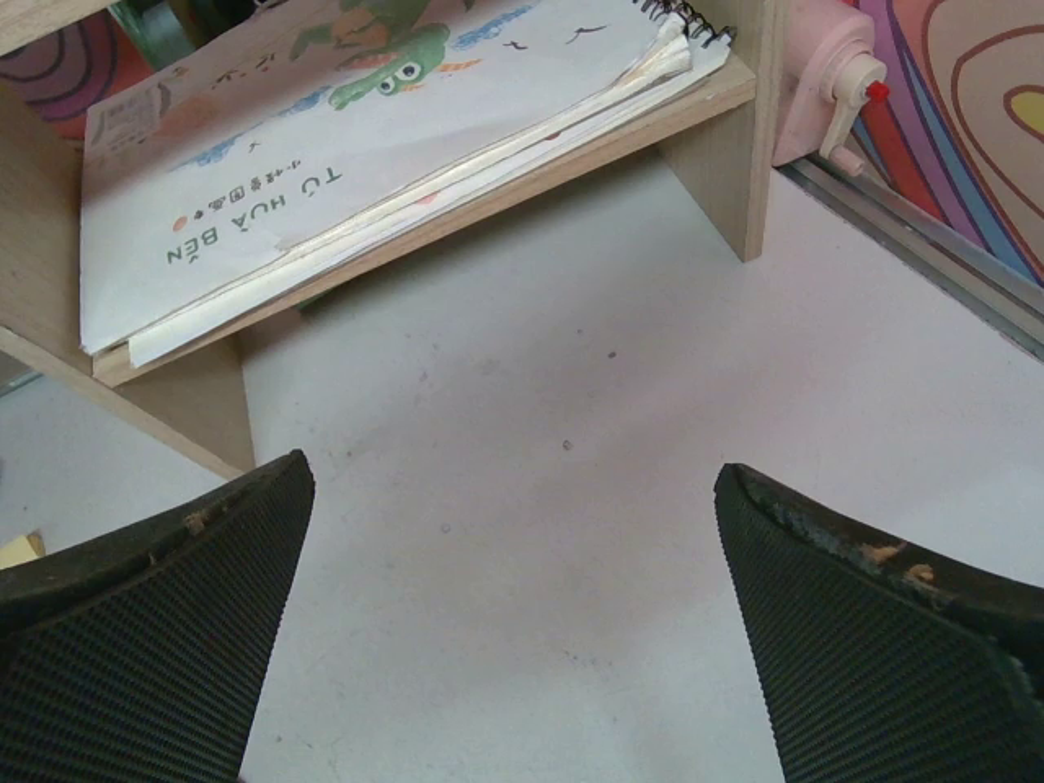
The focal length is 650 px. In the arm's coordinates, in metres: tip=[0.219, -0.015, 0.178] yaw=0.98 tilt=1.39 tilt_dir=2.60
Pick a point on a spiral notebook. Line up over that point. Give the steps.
Spiral notebook: pixel (328, 126)
Going straight down, the gripper lands at: (607, 617)
Error right in the image ≈ -0.098 m
Error up in the image ≈ 0.192 m
Image right, in the arm's axes = (cos(yaw), sin(yaw)) = (cos(0.98), sin(0.98)) = (0.557, 0.830)
Image up, in the arm's axes = (-sin(yaw), cos(yaw)) = (-0.830, 0.557)
Move = error right × image right + error up × image up = -0.098 × (0.557, 0.830) + 0.192 × (-0.830, 0.557) = (-0.214, 0.026) m
New position = tip + move = (0.219, -0.015) + (-0.214, 0.026) = (0.005, 0.011) m
Length of the move = √((-0.214)² + 0.026²) = 0.216 m
Lined up before moving (within 0.02 m)? 0.216 ≥ 0.02, so no
